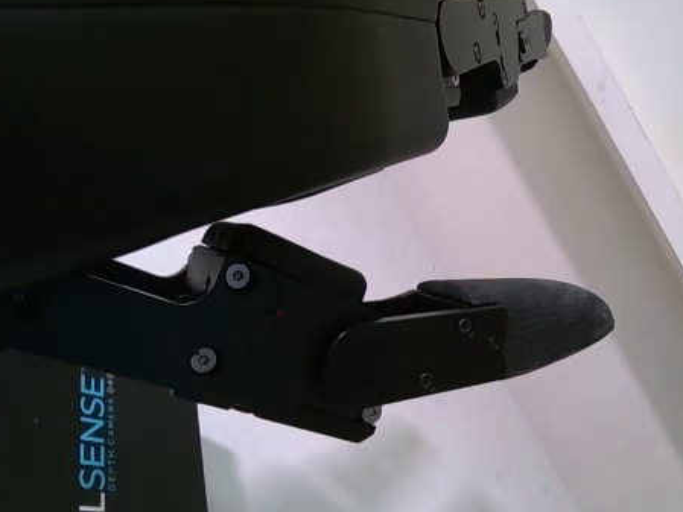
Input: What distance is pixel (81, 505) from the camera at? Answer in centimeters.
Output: Around 14.0 centimeters.
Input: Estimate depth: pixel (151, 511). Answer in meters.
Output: Pixel (151, 511) sits about 0.155 meters away.
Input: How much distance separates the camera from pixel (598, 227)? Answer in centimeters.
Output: 53.5 centimeters from the camera.
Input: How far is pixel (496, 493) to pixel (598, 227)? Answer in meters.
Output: Approximately 0.264 meters.
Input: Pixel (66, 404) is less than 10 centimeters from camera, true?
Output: no
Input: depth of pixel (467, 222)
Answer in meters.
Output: The depth is 0.591 meters.
